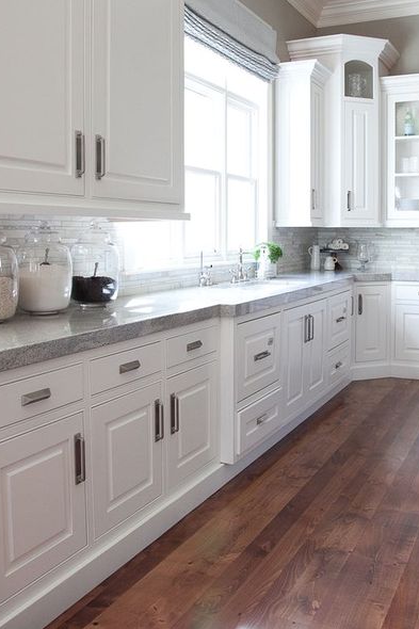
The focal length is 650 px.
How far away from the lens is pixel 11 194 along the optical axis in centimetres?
200

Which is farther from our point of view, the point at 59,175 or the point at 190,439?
the point at 190,439

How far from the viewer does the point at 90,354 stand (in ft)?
7.02

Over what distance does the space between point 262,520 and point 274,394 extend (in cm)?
86

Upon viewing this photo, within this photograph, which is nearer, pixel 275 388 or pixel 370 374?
pixel 275 388

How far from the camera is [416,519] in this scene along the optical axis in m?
2.78

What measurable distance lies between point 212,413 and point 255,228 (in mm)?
2090

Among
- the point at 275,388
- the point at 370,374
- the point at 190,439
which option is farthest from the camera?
the point at 370,374

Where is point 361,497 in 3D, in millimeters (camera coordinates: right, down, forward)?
(697, 830, 3012)

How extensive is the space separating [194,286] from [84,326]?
68.7 inches

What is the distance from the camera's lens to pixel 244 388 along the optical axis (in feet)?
10.4

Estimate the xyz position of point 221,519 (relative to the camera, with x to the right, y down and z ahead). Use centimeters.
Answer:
(5, 85, 279)

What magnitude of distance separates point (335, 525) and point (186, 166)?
2.18m

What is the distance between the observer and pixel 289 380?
375 cm

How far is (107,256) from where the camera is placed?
2.84m

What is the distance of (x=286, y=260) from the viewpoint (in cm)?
518

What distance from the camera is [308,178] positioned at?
15.7ft

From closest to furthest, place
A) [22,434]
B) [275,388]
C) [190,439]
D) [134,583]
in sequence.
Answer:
[22,434]
[134,583]
[190,439]
[275,388]

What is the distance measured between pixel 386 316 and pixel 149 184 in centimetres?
308

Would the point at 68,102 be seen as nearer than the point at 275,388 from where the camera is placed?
Yes

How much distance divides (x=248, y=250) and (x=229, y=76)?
1.21 meters

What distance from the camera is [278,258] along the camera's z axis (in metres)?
4.61

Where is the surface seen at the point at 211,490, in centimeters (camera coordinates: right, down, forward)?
(1, 80, 303)
